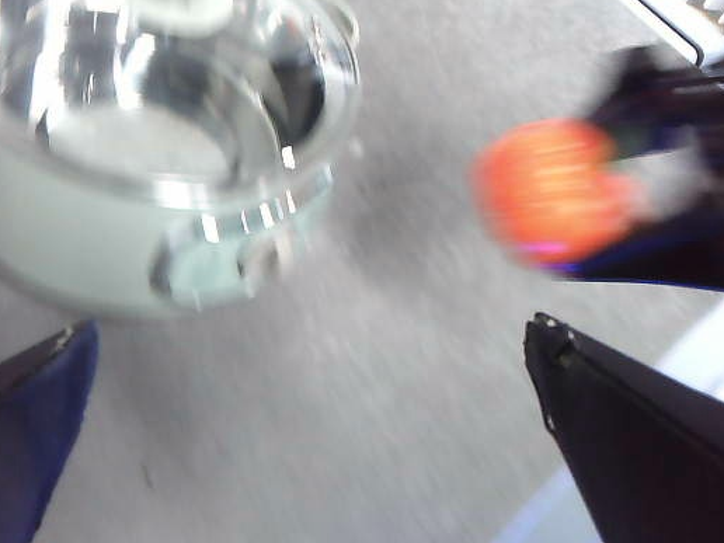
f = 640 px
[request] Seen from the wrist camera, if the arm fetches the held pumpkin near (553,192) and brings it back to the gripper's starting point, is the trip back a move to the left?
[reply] Yes.
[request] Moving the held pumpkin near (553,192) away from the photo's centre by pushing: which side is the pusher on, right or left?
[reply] Left.
